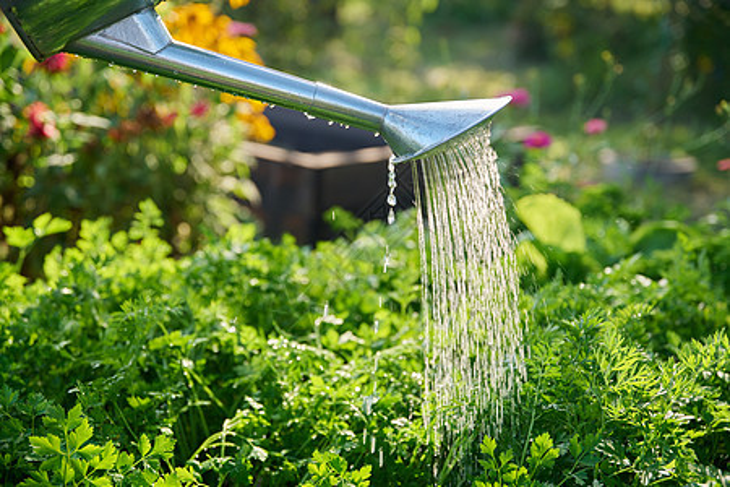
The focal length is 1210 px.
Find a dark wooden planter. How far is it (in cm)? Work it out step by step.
Pixel: (322, 176)
Edge pixels: (252, 176), (411, 179)
Apparent span = √((411 − 252)² + (179 − 176)²) = 159 px
Physical span ≈ 42.0 cm
Depth = focal length × physical span / apparent span = 1210 × 42.0 / 159 = 319.6 cm
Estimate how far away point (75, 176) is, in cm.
268.0
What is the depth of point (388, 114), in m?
1.593
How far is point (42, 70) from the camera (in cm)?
261.1
